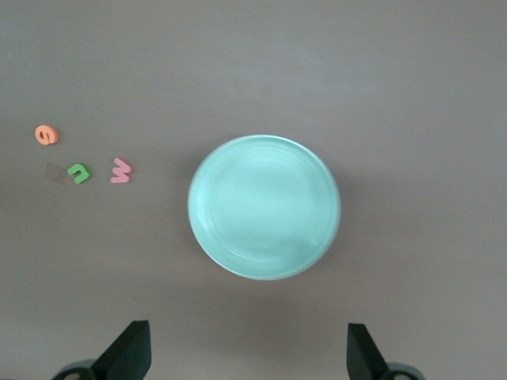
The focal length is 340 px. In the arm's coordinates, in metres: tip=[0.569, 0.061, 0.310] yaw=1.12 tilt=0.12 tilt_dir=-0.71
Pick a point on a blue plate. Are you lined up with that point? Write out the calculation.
Blue plate: pixel (265, 205)
Going straight down, the gripper lands at: (270, 200)
Error right in the picture ~ -0.008 m
Error up in the picture ~ -0.007 m
Picture right, in the arm's axes = (cos(yaw), sin(yaw)) = (cos(1.12), sin(1.12)) = (0.436, 0.900)
Picture up, in the arm's axes = (-sin(yaw), cos(yaw)) = (-0.900, 0.436)
Move = error right * picture right + error up * picture up = -0.008 * (0.436, 0.900) + (-0.007) * (-0.900, 0.436) = (0.003, -0.010) m
New position = tip + move = (0.569, 0.061) + (0.003, -0.010) = (0.572, 0.051) m
Distance to move = sqrt(0.003**2 + (-0.010)**2) = 0.010 m
Lined up (within 0.02 m)? 0.010 < 0.02, so yes
